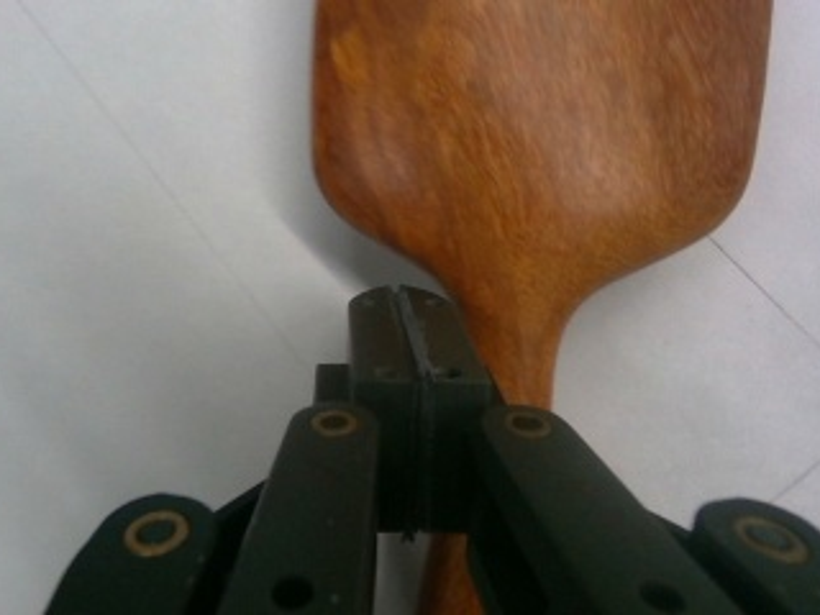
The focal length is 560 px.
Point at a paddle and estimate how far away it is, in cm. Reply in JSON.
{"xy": [536, 129], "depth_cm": 9.6}
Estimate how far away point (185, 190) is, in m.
0.143
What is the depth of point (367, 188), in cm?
10.4
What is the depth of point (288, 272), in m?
0.138
